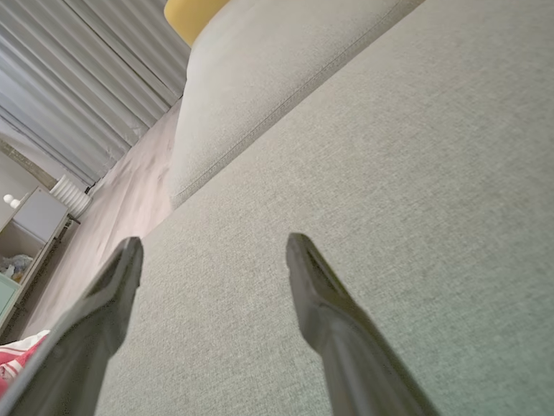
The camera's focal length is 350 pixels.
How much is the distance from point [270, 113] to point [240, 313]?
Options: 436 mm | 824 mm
436 mm
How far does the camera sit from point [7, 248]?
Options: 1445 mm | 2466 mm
2466 mm
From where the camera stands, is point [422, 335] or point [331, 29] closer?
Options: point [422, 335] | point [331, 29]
point [422, 335]
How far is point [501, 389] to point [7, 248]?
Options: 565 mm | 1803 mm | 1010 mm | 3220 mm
3220 mm
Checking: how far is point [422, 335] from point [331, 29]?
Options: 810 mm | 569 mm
569 mm
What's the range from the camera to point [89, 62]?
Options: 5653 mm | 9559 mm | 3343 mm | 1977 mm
3343 mm
